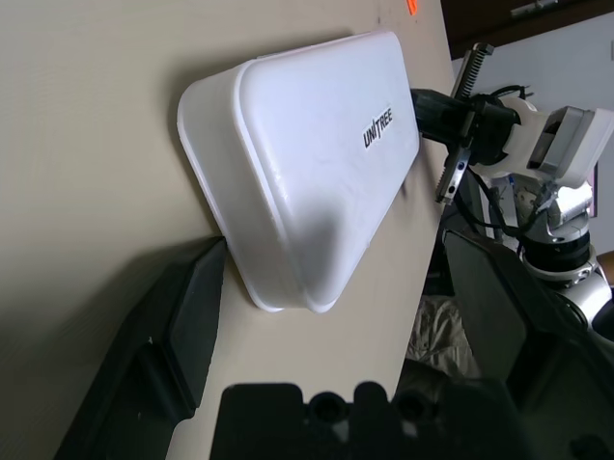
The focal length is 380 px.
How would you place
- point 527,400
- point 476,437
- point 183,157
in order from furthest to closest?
point 183,157
point 527,400
point 476,437

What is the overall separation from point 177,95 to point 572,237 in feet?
1.420

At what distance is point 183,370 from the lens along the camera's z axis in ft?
0.271

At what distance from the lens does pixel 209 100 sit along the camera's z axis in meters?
0.107

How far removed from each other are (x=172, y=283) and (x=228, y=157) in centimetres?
4.0

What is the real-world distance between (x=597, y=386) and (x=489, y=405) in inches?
0.77

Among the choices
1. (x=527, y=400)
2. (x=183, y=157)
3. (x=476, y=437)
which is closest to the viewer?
(x=476, y=437)

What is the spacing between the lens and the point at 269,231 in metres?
0.119

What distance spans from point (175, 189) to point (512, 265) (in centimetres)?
9.5

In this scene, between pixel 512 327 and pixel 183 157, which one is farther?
pixel 183 157

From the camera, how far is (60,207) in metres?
0.085

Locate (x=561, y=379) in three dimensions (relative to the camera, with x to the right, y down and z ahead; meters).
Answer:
(0.048, 0.028, 0.071)

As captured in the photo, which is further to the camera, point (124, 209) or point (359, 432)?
point (124, 209)

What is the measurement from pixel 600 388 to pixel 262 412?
0.056 metres

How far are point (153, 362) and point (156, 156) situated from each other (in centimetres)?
5.8

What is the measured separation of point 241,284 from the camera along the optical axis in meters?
0.134

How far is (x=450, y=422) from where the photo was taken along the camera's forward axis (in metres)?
0.059

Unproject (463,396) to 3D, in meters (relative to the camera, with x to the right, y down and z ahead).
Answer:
(0.026, 0.028, 0.063)

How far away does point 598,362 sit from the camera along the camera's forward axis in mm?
67

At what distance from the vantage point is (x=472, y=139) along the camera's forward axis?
0.298 metres

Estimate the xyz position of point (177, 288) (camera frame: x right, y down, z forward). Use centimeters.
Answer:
(-3.1, 1.4, 9.0)

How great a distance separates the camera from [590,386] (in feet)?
0.211

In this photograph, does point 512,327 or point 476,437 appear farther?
point 512,327
